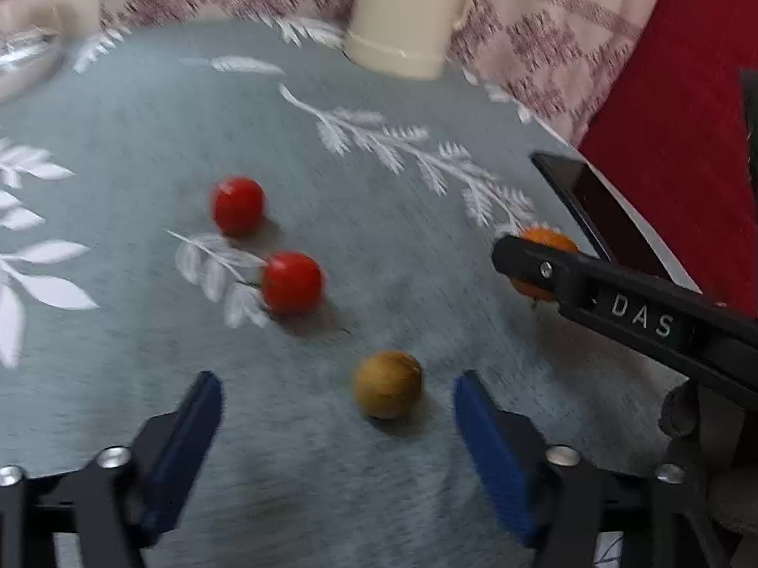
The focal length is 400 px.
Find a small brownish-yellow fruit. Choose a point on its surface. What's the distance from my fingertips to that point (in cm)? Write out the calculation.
Where the fingertips would meet: pixel (335, 380), depth ≈ 13.1 cm
Small brownish-yellow fruit: pixel (388, 384), depth ≈ 13.6 cm
Forward = object depth - fingertip depth = 13.6 - 13.1 = 0.5 cm
Right of the fingertips ≈ 1.9 cm
Down from the fingertips ≈ 0.3 cm
Distance = √(forward² + right² + down²) = √(0.5² + 1.9² + 0.3²) = 2.0 cm
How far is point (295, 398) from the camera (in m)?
0.148
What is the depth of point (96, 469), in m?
0.062
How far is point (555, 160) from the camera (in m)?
0.317
